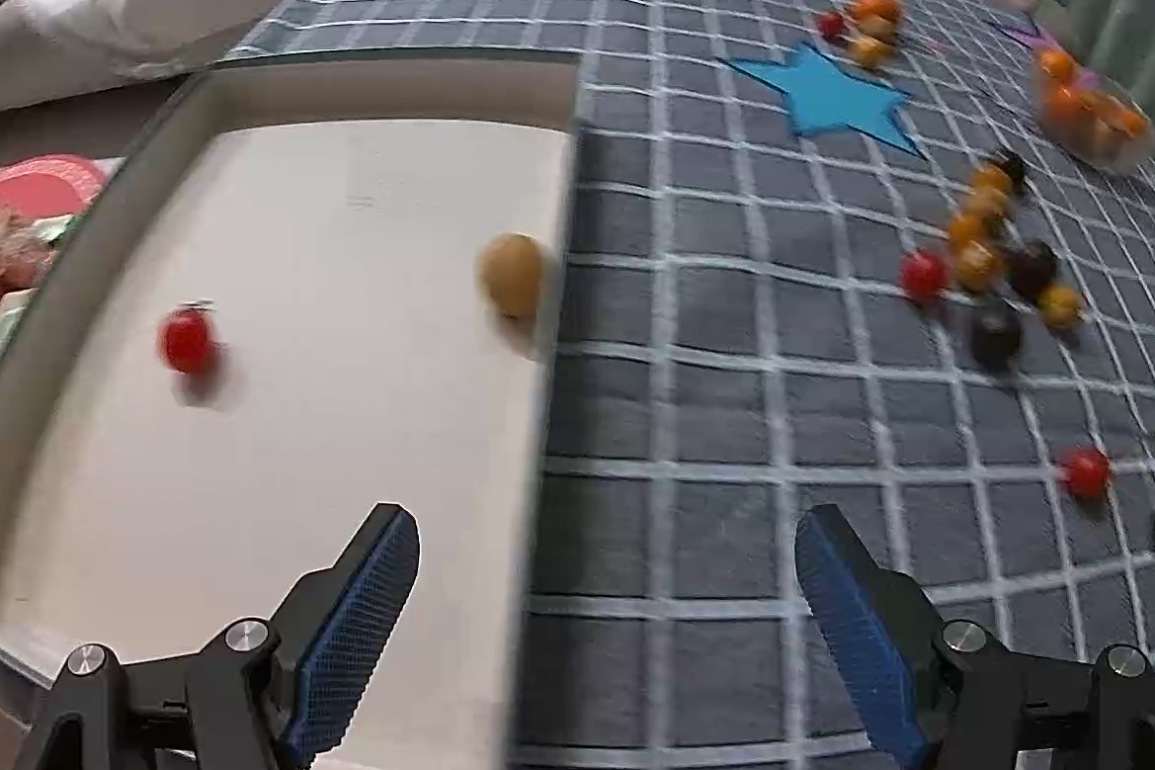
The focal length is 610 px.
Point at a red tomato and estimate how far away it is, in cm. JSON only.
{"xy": [188, 340], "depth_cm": 16.9}
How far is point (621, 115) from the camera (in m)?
0.287
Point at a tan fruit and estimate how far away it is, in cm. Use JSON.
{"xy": [511, 273], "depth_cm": 19.4}
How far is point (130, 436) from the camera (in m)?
0.163
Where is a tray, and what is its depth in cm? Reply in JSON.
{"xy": [364, 466], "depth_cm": 17.0}
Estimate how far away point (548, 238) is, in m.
0.229
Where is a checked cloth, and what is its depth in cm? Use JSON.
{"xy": [699, 387], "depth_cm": 19.9}
